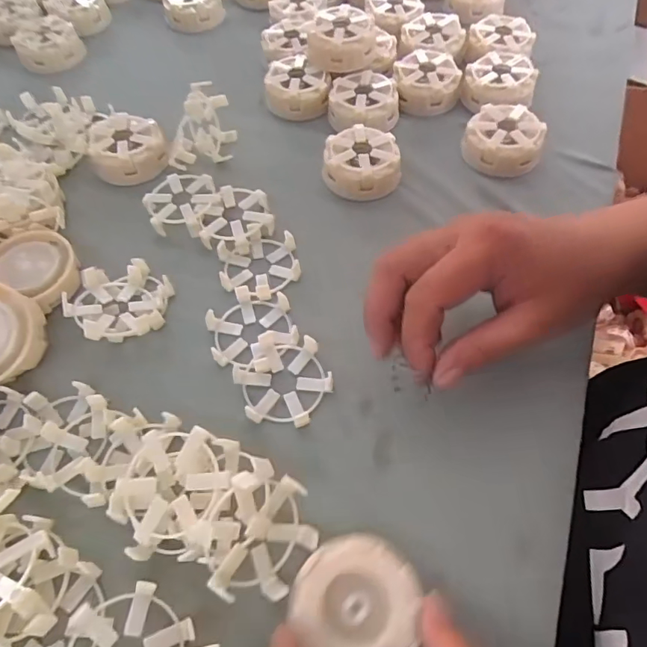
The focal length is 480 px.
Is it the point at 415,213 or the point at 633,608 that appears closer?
the point at 633,608

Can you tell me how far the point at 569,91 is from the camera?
1.548 feet

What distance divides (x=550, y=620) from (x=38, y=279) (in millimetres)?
361

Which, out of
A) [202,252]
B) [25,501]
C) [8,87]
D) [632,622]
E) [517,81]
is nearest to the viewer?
[632,622]

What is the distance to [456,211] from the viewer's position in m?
0.383

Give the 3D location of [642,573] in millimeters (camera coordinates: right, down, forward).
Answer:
(136, 107, 207)

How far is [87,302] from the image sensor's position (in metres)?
0.322

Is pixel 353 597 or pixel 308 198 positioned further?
pixel 308 198

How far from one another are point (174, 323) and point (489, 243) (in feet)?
0.686

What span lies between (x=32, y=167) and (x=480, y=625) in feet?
1.324

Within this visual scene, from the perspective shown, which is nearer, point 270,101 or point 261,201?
point 261,201

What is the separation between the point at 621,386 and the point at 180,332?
317 millimetres

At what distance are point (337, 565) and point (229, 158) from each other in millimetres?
321

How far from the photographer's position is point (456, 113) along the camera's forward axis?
441mm

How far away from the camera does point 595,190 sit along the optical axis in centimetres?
38.5

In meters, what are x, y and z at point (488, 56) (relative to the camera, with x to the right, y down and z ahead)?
(0.149, -0.242, 0.438)

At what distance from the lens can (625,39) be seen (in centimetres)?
48.6

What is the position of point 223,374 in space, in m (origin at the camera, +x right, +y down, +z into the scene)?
(-0.065, 0.033, 0.311)

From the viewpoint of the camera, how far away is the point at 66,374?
0.308 metres

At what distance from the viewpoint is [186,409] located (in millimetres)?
297

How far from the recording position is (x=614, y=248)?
0.255 meters

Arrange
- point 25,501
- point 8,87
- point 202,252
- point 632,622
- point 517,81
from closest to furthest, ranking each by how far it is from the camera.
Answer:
point 632,622 < point 25,501 < point 202,252 < point 517,81 < point 8,87

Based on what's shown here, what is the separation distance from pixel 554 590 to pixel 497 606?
3.0 cm
